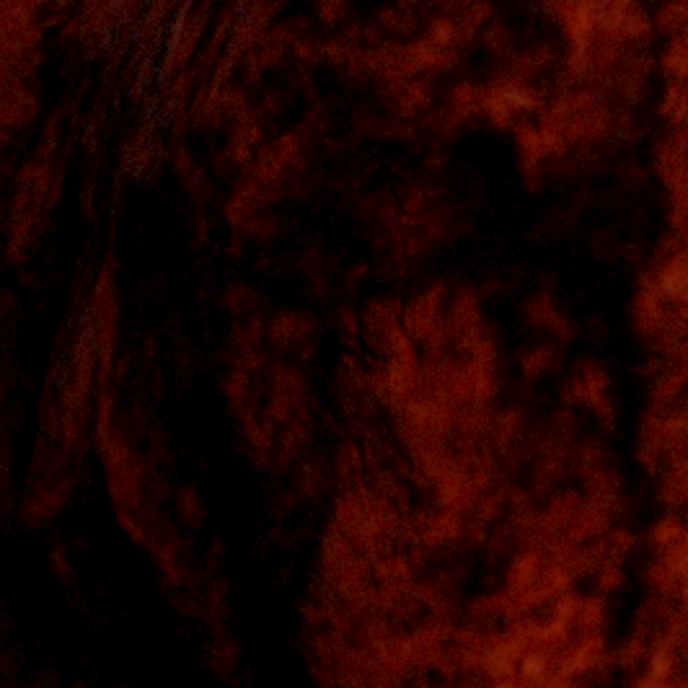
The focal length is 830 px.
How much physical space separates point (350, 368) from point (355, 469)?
21cm

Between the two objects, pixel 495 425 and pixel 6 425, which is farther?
pixel 6 425

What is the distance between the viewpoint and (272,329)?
1730 millimetres

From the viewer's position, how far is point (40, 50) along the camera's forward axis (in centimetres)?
255

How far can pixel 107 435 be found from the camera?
1948 mm

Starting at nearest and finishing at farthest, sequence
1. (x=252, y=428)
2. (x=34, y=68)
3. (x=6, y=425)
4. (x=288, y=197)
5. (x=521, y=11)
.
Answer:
1. (x=521, y=11)
2. (x=288, y=197)
3. (x=252, y=428)
4. (x=6, y=425)
5. (x=34, y=68)

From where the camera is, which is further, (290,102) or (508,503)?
(508,503)

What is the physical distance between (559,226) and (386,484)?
23.8 inches

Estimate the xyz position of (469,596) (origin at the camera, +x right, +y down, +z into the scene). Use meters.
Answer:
(0.23, 0.49, 1.67)

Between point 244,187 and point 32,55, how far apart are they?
1.36 m

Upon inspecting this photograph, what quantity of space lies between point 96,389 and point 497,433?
0.95 meters

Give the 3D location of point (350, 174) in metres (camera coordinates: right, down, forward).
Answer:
(0.00, -0.33, 1.57)

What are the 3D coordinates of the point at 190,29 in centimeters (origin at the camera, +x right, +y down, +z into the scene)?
(-35, -71, 180)

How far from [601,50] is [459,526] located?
931 mm

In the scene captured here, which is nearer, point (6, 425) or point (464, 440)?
point (464, 440)

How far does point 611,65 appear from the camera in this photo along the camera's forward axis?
1.54 m

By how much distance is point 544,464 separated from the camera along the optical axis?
1.65 meters

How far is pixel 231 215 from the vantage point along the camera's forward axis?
66.4 inches

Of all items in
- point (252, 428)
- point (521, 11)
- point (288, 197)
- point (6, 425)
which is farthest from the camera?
point (6, 425)

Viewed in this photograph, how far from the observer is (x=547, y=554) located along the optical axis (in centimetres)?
166

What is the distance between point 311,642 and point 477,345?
751 millimetres

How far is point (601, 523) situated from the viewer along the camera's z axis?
1.67 m

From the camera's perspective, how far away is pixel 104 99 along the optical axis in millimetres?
2218
